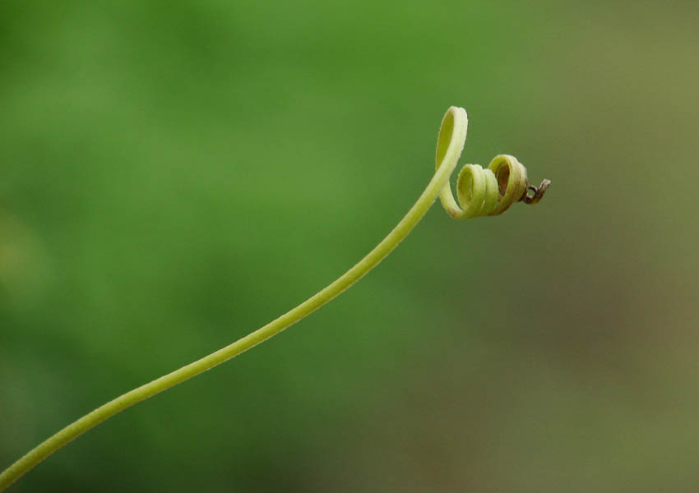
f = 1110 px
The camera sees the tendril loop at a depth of 0.134 m.
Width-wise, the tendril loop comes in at 0.009 m.
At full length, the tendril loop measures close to 0.014 m.
